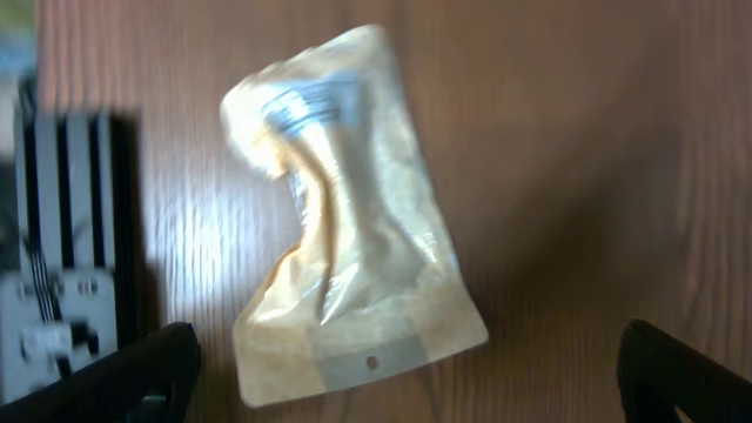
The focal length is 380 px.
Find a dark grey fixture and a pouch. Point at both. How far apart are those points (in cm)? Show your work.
Dark grey fixture: pixel (65, 254), depth ≈ 23.7 cm
Pouch: pixel (347, 254), depth ≈ 22.1 cm
Gap in the image plane ≈ 17.9 cm
Depth gap = 23.7 - 22.1 = 1.6 cm
Distance = sqrt(gap in the image plane^2 + depth gap^2) = sqrt(17.9^2 + 1.6^2) = 18.0 cm
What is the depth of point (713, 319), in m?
0.274
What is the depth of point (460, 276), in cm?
26.7
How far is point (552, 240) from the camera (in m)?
0.270
